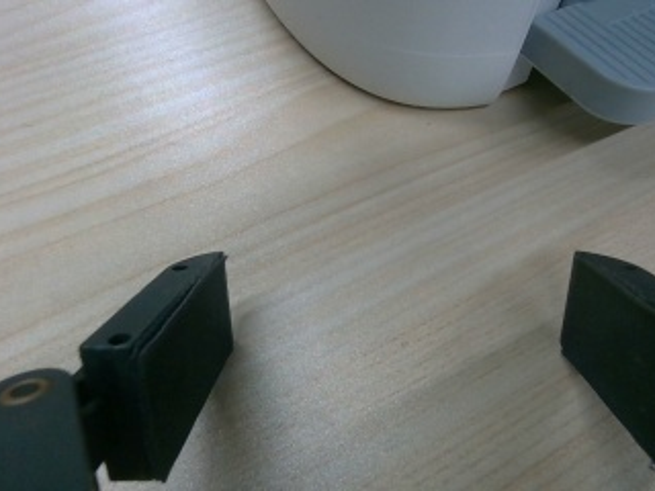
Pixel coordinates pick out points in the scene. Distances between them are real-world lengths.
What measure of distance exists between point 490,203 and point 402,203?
0.025 metres

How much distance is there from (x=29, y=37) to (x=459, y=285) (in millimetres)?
173

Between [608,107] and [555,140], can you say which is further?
[555,140]

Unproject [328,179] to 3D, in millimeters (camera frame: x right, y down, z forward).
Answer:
(1, -19, 131)

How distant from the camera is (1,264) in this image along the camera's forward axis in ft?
0.401

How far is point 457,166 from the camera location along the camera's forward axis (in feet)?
0.429

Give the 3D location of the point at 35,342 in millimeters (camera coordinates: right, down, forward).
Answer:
(-69, 23, 111)

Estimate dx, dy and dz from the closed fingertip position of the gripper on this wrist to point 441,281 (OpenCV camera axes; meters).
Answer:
(0.011, 0.002, 0.001)

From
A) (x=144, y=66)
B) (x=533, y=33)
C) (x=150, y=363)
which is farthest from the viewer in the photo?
(x=144, y=66)

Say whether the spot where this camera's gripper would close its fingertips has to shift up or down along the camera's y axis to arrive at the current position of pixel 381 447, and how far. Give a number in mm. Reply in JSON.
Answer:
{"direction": "down", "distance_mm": 36}

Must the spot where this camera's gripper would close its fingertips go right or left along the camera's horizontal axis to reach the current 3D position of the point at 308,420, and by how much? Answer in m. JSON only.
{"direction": "left", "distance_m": 0.023}

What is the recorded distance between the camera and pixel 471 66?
12.4 centimetres

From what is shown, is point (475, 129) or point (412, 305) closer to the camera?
point (412, 305)

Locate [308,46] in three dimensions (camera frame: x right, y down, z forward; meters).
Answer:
(-0.006, -0.068, 0.151)

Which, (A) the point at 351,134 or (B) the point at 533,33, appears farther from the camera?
(A) the point at 351,134

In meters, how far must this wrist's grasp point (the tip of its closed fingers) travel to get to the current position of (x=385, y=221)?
0.018

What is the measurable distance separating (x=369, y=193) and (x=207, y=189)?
0.153 ft

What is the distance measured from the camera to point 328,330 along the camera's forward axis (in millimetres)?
109

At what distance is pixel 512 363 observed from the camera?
0.102m

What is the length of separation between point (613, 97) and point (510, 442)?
84mm

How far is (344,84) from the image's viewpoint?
15.0 centimetres

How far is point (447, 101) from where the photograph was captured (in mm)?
135

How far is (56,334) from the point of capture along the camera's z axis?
0.112m

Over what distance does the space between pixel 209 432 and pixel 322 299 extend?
3.9 centimetres

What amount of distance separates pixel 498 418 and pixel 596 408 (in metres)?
0.023

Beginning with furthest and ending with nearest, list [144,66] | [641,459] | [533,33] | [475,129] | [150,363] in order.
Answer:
[144,66] → [475,129] → [533,33] → [641,459] → [150,363]

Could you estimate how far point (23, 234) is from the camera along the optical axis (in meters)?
0.126
